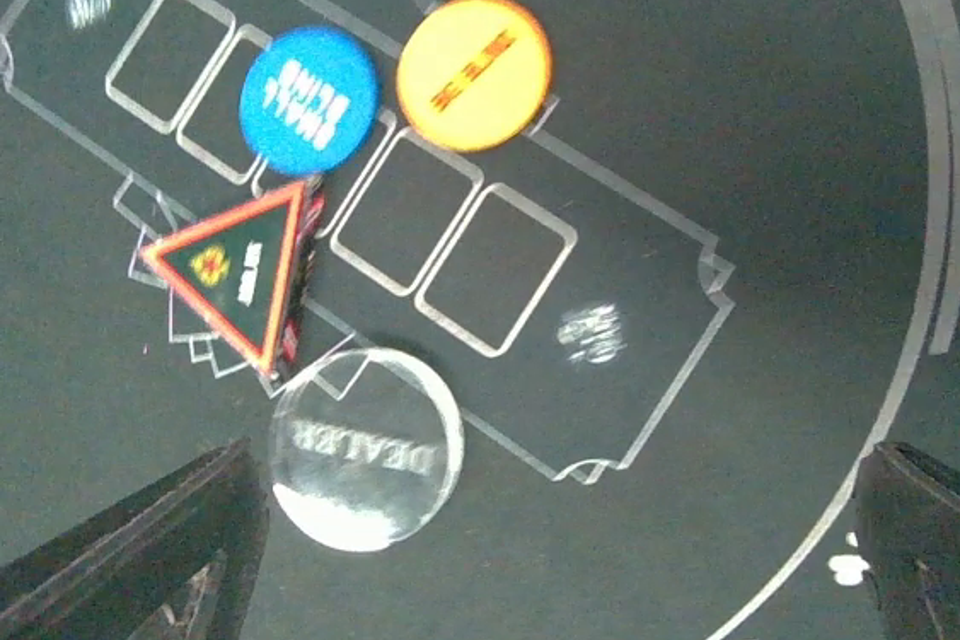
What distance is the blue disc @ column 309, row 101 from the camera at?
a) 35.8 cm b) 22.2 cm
b) 22.2 cm
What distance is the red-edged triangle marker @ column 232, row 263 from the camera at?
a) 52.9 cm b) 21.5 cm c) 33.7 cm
b) 21.5 cm
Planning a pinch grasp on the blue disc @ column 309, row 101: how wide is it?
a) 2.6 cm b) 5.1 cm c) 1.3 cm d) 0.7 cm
b) 5.1 cm
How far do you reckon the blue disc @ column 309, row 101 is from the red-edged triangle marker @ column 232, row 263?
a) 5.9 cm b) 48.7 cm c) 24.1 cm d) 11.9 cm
a) 5.9 cm
